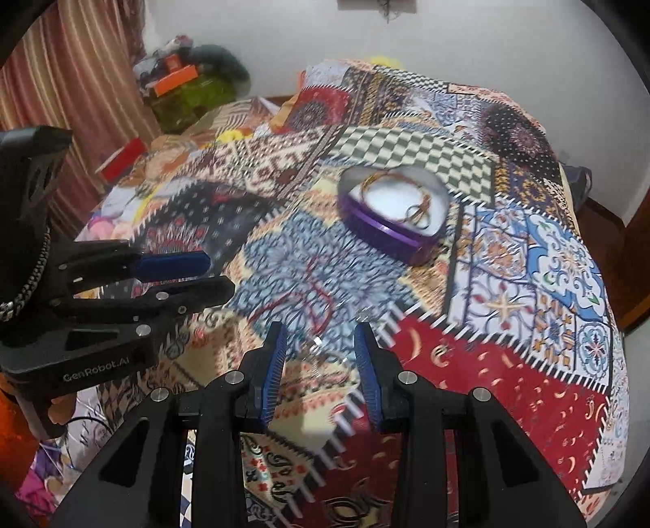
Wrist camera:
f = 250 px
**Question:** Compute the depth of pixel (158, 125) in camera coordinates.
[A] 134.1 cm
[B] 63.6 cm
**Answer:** A

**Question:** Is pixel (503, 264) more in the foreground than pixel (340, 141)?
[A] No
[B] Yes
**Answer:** B

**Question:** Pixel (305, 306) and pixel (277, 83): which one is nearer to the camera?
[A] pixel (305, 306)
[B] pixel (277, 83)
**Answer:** A

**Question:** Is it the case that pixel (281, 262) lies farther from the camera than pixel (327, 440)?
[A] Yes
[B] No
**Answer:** A

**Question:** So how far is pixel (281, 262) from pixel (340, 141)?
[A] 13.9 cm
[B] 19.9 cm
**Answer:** B

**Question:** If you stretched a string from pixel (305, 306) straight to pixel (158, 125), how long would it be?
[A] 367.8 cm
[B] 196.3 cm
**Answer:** B

